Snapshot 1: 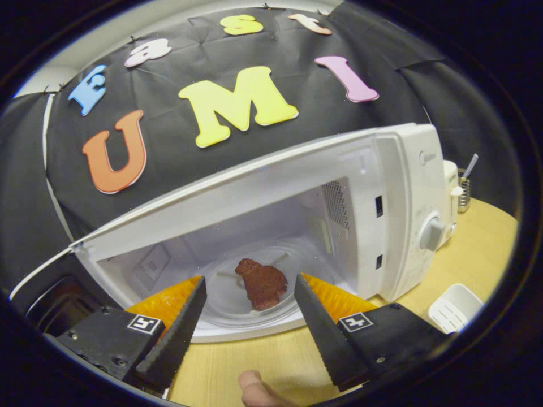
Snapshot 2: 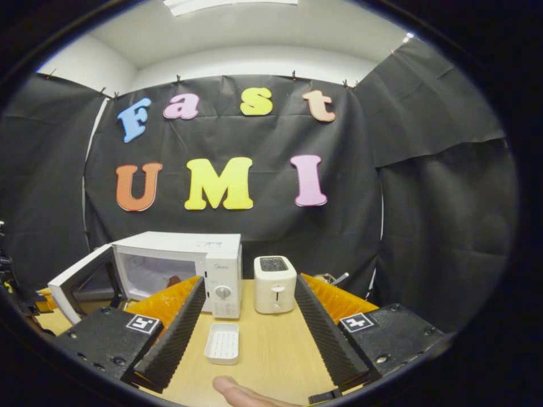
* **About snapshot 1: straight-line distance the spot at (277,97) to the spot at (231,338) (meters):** 0.738
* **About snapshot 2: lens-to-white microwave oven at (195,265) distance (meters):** 0.442
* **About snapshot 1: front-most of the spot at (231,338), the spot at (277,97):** spot at (231,338)
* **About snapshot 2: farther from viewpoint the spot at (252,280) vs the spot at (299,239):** spot at (299,239)
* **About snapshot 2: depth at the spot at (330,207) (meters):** 0.951
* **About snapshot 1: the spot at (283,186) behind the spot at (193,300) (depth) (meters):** 0.048
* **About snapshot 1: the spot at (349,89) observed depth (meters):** 0.542
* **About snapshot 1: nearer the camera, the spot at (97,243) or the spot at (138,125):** spot at (97,243)
